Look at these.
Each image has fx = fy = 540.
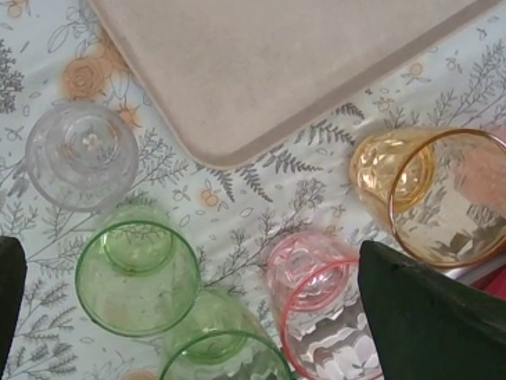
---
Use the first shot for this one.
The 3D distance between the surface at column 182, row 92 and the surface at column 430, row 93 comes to 18.0 centimetres.
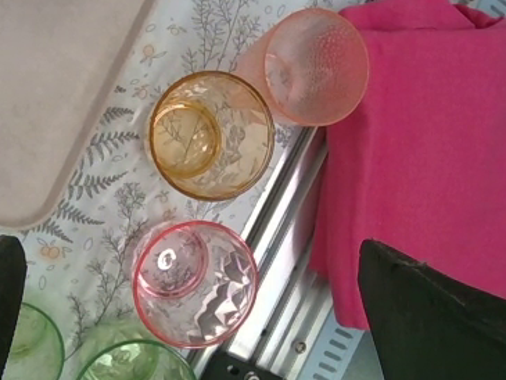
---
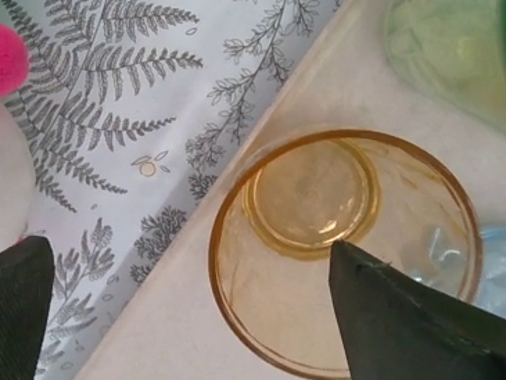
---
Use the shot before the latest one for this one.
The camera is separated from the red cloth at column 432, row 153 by 45.4 centimetres.
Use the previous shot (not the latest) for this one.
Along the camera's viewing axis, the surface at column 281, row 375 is 47.7 centimetres out.
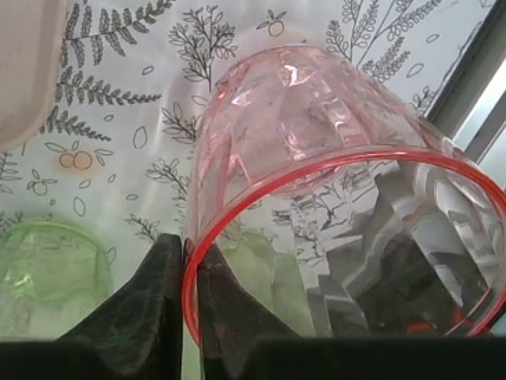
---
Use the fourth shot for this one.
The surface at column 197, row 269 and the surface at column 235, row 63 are 10.9 centimetres apart.
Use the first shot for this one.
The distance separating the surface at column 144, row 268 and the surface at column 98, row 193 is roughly 7.4 centimetres.
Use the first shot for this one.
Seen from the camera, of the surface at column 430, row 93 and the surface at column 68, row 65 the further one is the surface at column 430, row 93.
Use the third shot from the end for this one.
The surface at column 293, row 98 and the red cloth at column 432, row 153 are 12.1 centimetres apart.
